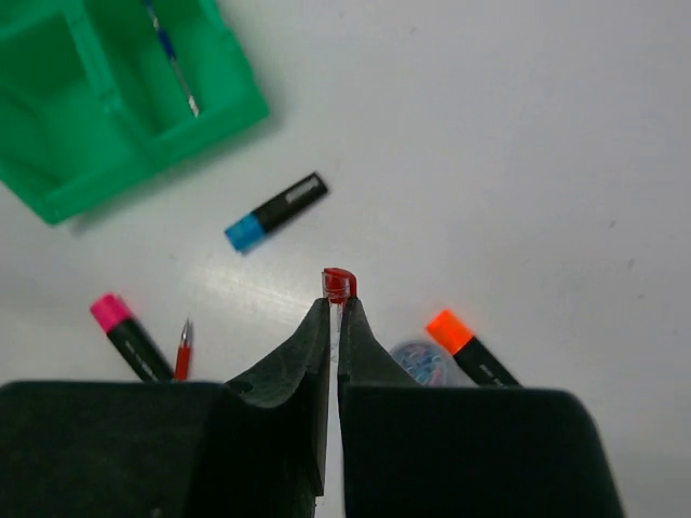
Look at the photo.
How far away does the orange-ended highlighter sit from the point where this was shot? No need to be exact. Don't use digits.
Thirty-four centimetres
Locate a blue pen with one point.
<173, 59>
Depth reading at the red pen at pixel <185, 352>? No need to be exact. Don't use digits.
Thirty-eight centimetres
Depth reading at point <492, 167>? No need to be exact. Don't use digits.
Forty centimetres
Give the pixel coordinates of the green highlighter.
Not in the image
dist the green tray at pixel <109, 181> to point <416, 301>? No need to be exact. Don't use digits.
Thirty-one centimetres
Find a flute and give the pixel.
Not found
